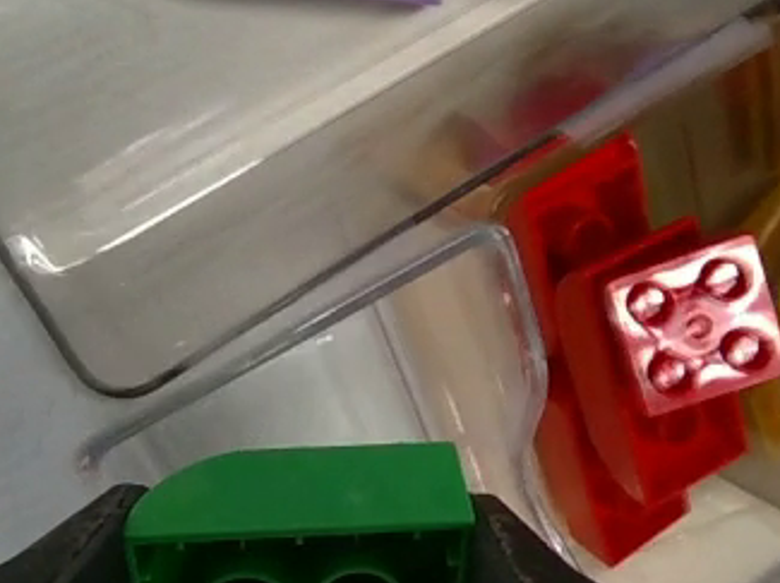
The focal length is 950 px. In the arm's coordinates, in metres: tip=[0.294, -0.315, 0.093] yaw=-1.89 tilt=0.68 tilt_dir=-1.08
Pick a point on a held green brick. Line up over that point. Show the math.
Held green brick: pixel (296, 545)
Where the gripper would land: (303, 513)
Offset right in the image ≈ -0.007 m
Offset up in the image ≈ 0.002 m
Image right, in the arm's axes = (cos(yaw), sin(yaw)) = (cos(-1.89), sin(-1.89)) = (-0.314, -0.949)
Image up, in the arm's axes = (-sin(yaw), cos(yaw)) = (0.949, -0.314)
Move = offset right × image right + offset up × image up = -0.007 × (-0.314, -0.949) + 0.002 × (0.949, -0.314) = (0.004, 0.006) m
Target = tip + move = (0.294, -0.315) + (0.004, 0.006) = (0.298, -0.309) m
Length of the move = √(0.004² + 0.006²) = 0.007 m
Lined up before moving (within 0.02 m)? 0.007 < 0.02, so yes
